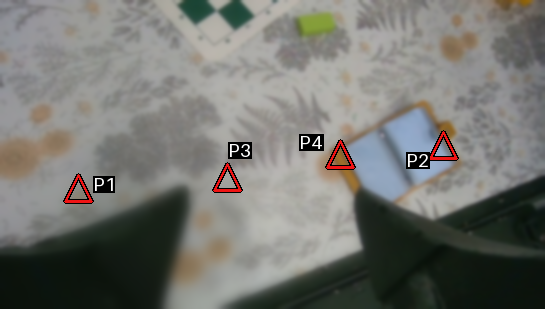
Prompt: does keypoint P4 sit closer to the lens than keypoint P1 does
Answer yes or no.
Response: No.

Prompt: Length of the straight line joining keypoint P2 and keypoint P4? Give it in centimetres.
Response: It's about 14.2cm.

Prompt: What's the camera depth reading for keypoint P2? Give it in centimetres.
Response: Roughly 37.1cm.

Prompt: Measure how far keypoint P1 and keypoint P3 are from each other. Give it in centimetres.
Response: They're about 16.5cm apart.

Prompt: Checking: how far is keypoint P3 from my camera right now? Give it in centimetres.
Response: It's about 33.7cm away.

